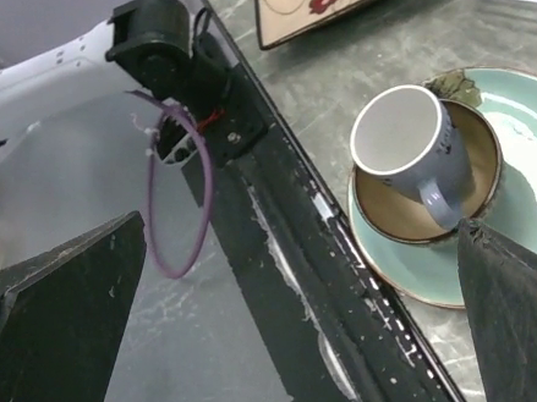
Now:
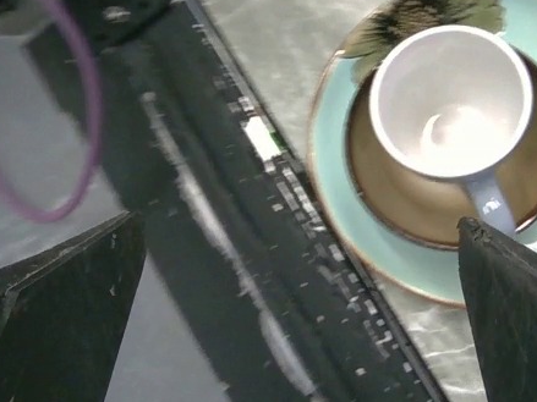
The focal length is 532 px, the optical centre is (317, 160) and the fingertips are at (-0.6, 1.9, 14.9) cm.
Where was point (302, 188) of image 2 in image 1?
[348, 237]
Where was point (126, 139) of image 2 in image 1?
[236, 219]
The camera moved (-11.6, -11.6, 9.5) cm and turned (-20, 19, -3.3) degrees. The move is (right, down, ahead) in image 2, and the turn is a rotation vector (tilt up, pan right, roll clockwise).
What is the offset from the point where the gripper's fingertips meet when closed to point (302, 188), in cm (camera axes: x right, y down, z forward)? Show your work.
Match in image 1: (348, 237)
Lens distortion: small
Corrected for the turn = (348, 237) rotated by (20, -19, 3.3) degrees = (166, 43)
Parallax in y = 43 - 188 = -145 px
Pixels from centre = 43 - 160 = -117 px
Depth = (focal length * move down - pixels from centre * move ahead) / parallax = (532 * (-11.6) - (-117) * 9.5) / (-145) = (-6171.2 - (-1111.5)) / (-145) = -5059.7 / (-145) = 34.9 cm
Right of the camera = (x - centre x) * depth / focal length = (302 - 317) * 34.9 / 532 = -1.0 cm
Down from the camera = (y - centre y) * depth / focal length = (188 - 160) * 34.9 / 532 = 1.8 cm
Offset = (right, down, depth) - fingertips = (-1.0, 1.8, 34.9) - (-0.6, 1.9, 14.9) = (-0.4, -0.1, 20.0) cm
Between the fingers? no
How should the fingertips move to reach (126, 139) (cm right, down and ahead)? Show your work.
Match in image 1: (236, 219)
Lens distortion: small
Corrected for the turn = (236, 219) rotated by (20, -19, 3.3) degrees = (33, 13)
Parallax in y = 13 - 139 = -126 px
Pixels from centre = 13 - 160 = -147 px
Depth = (focal length * move down - pixels from centre * move ahead) / parallax = (532 * (-11.6) - (-147) * 9.5) / (-126) = (-6171.2 - (-1396.5)) / (-126) = -4774.7 / (-126) = 37.9 cm
Right of the camera = (x - centre x) * depth / focal length = (126 - 317) * 37.9 / 532 = -13.6 cm
Down from the camera = (y - centre y) * depth / focal length = (139 - 160) * 37.9 / 532 = -1.5 cm
Offset = (right, down, depth) - fingertips = (-13.6, -1.5, 37.9) - (-0.6, 1.9, 14.9) = (-13.0, -3.4, 23.0) cm
Between the fingers? no
